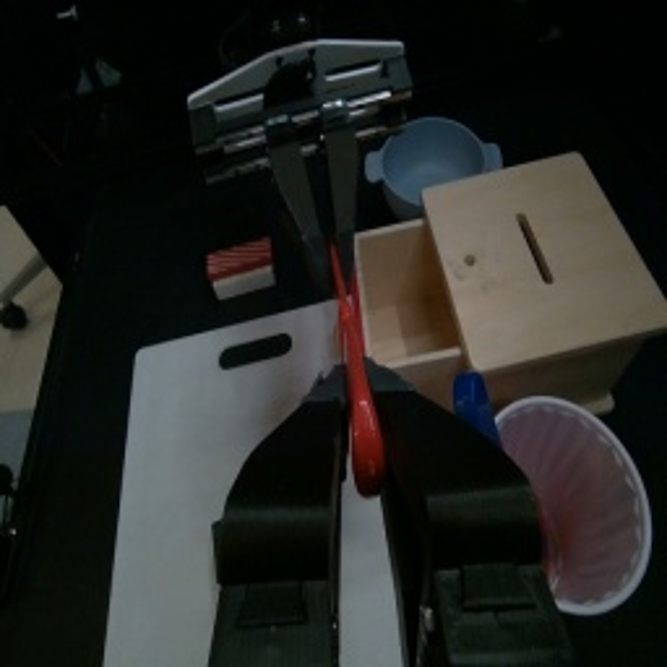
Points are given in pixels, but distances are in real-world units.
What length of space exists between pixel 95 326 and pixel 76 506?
0.560ft

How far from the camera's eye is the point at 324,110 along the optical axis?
0.806 feet

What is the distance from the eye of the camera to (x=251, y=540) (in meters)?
0.070

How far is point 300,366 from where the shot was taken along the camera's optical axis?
437 mm

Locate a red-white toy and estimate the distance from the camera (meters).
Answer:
[241,264], 0.481 meters

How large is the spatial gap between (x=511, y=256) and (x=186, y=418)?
0.336 meters

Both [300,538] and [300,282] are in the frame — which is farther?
[300,282]

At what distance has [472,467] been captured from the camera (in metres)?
0.078

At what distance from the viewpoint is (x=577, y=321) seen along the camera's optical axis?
0.312m

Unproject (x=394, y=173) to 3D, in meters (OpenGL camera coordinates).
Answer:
(0.077, 0.158, -0.534)

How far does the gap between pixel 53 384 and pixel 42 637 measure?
0.669 ft

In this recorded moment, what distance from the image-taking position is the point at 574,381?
1.117 ft

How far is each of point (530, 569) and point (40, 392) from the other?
1.757 ft

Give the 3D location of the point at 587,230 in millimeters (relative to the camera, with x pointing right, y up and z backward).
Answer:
(218, 67, -350)

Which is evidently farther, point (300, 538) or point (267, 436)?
point (267, 436)

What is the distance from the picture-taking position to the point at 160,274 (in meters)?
0.520

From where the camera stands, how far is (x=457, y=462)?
0.260 ft

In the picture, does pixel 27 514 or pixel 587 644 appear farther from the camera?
pixel 27 514
